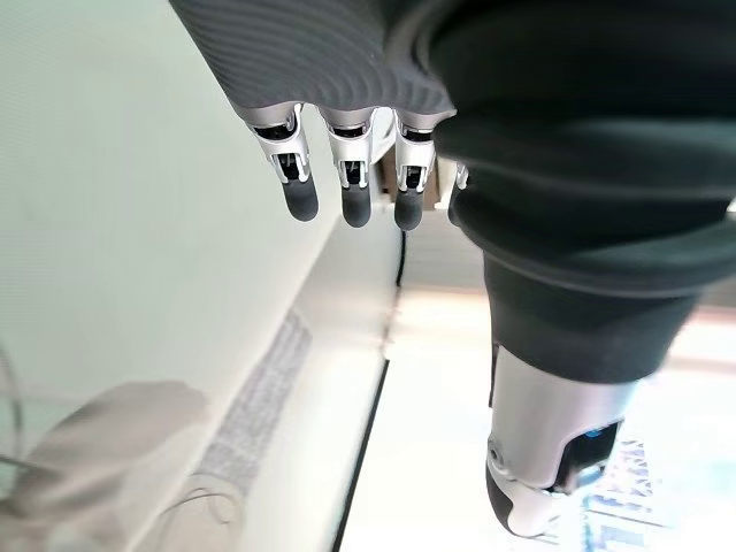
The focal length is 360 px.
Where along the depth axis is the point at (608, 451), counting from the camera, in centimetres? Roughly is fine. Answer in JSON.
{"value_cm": 7}
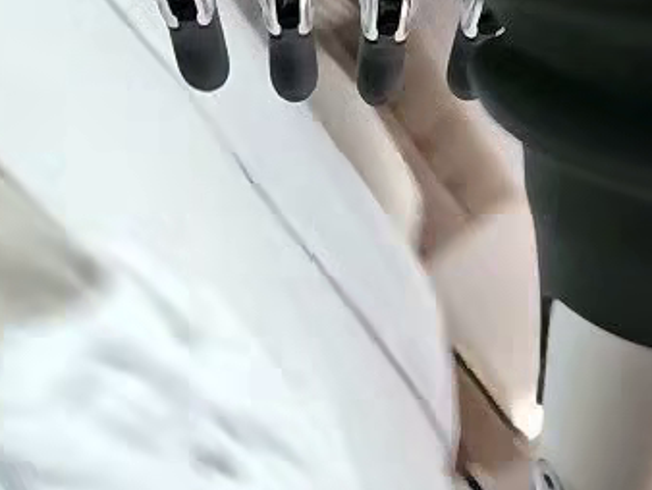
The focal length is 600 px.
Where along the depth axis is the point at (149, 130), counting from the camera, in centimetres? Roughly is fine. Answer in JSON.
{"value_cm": 52}
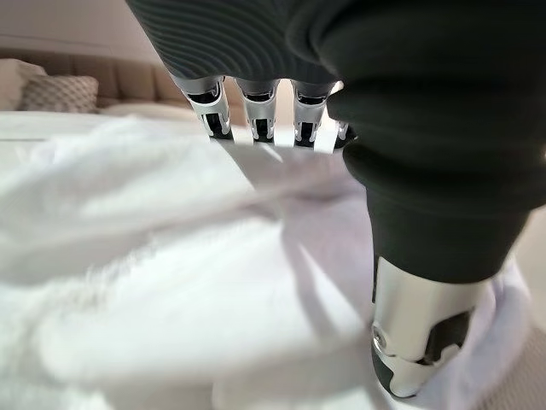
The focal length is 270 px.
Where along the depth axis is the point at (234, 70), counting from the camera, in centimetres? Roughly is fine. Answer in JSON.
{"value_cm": 8}
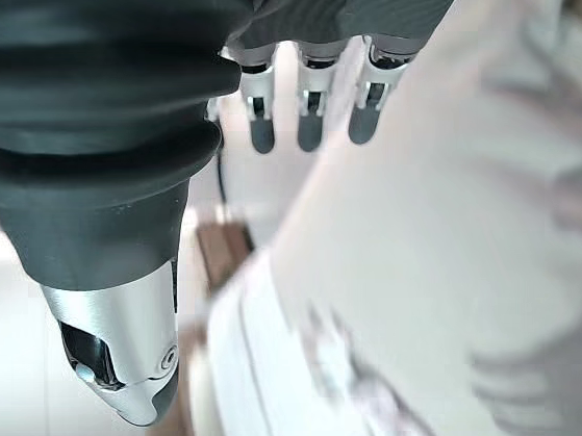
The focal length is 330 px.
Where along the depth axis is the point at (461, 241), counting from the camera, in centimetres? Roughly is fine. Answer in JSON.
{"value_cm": 32}
